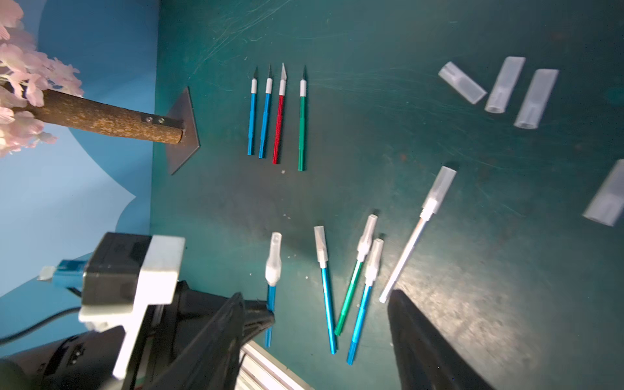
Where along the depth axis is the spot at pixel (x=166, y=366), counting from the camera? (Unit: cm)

14.7 centimeters.

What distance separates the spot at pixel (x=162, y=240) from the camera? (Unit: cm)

14.0 centimeters.

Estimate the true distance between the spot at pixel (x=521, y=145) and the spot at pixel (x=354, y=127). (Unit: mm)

146 millimeters.

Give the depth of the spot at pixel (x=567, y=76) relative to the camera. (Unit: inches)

6.3 inches.

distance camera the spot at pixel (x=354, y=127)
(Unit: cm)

25.4 centimeters.

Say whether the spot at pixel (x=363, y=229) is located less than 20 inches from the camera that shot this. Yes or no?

Yes.

